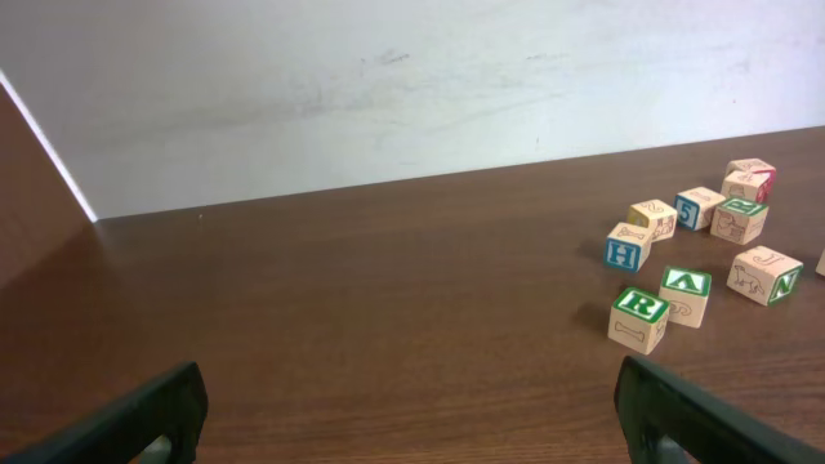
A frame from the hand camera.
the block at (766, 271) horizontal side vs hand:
right
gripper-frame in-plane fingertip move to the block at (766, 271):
right 265 millimetres / down 90 millimetres
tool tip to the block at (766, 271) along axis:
196 millimetres
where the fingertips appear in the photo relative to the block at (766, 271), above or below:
below
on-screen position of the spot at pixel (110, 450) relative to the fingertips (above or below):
below
